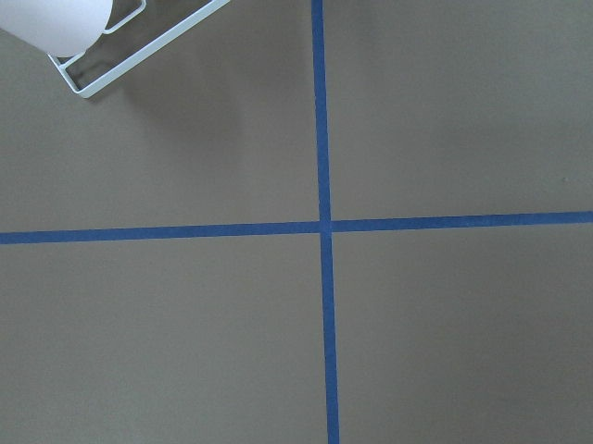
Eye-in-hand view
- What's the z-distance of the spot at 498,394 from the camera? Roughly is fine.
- 367 mm.
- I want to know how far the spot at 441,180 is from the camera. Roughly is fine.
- 371 mm.
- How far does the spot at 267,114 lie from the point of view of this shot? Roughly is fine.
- 374 mm.
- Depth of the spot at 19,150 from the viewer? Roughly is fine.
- 377 mm.
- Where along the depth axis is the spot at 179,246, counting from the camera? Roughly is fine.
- 374 mm.
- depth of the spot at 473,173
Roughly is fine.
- 371 mm.
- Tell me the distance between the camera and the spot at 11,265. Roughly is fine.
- 376 mm.
